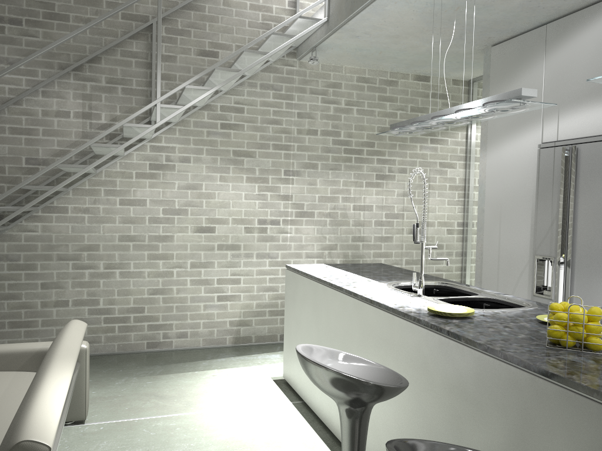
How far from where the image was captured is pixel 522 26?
4.30m

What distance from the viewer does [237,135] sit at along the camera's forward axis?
5302 mm

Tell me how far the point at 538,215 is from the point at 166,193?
11.0ft

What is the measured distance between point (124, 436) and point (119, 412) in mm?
399

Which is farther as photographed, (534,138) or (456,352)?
(534,138)

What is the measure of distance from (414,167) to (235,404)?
3.42 meters

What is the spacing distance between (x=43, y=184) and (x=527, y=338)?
13.9 ft

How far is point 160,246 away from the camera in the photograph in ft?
16.8

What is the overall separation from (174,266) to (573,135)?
369 cm

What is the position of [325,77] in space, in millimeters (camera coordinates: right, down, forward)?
(267, -1588, 5577)

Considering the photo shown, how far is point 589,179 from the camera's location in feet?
12.2

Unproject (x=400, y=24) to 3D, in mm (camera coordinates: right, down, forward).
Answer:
(824, -1670, 4336)

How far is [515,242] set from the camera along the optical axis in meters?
4.48

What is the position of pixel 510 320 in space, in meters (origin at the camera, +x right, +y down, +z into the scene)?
(0.97, 0.44, 2.40)

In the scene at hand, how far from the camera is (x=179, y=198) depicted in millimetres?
5143

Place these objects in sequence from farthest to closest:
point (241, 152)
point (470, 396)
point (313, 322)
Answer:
point (241, 152)
point (313, 322)
point (470, 396)

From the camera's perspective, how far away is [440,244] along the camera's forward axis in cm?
613

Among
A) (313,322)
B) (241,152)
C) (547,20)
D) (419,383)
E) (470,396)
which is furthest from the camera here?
(241,152)

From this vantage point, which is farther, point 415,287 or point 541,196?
point 541,196

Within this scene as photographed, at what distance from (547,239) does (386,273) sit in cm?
132

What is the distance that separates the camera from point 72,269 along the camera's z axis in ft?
15.9

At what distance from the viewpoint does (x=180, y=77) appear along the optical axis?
201 inches

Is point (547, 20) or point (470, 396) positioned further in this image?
point (547, 20)
